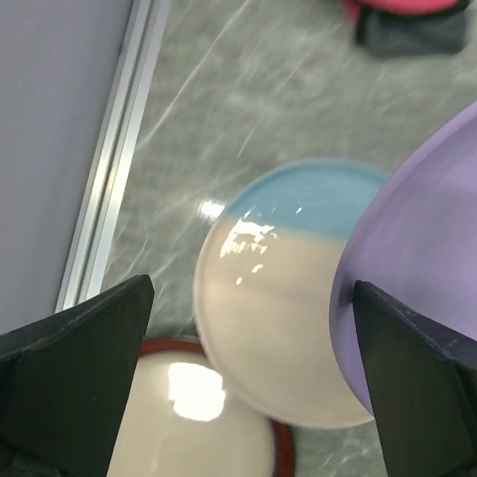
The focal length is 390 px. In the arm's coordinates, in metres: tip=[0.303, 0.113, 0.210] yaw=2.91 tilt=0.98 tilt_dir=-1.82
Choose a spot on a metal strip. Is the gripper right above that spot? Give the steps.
Metal strip: at (87, 257)
Going straight down, the gripper lands at: (255, 282)
Gap right in the image ~ -0.156 m
Gap up in the image ~ 0.020 m
Image right, in the arm's axes = (cos(yaw), sin(yaw)) = (cos(2.91), sin(2.91)) = (-0.973, 0.230)
Image up, in the arm's axes = (-sin(yaw), cos(yaw)) = (-0.230, -0.973)
Move = gap right * image right + gap up * image up = -0.156 * (-0.973, 0.230) + 0.020 * (-0.230, -0.973) = (0.147, -0.055) m
New position = tip + move = (0.303, 0.113) + (0.147, -0.055) = (0.450, 0.058) m
Distance to move = sqrt(0.147**2 + (-0.055)**2) = 0.157 m
Lined up (within 0.02 m)? 0.157 >= 0.02, so no
